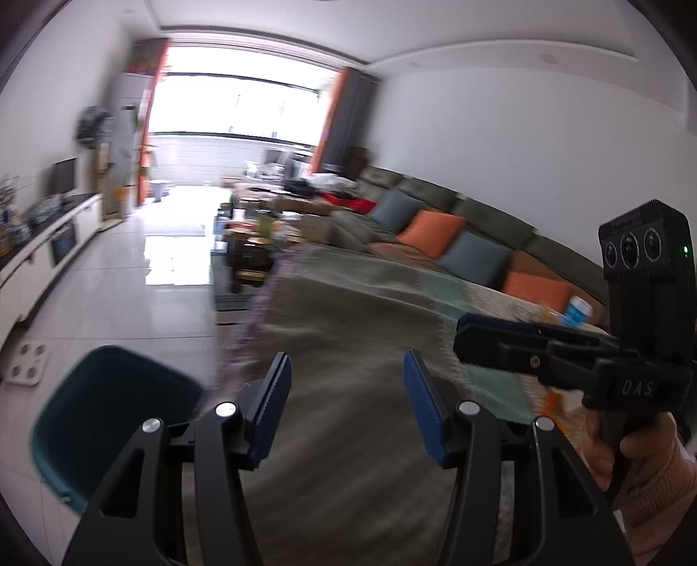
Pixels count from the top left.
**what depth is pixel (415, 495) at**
13.5 centimeters

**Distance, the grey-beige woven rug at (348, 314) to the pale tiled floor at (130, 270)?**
194.0 centimeters

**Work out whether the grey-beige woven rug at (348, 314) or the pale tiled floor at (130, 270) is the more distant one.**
the pale tiled floor

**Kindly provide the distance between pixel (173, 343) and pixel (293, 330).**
115.8 centimeters

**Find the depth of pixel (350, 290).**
31.6 centimeters

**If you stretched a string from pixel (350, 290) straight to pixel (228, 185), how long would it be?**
455.7 centimeters

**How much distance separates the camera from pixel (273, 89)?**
367.0 centimeters

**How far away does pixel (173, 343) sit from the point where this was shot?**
106.1 centimeters

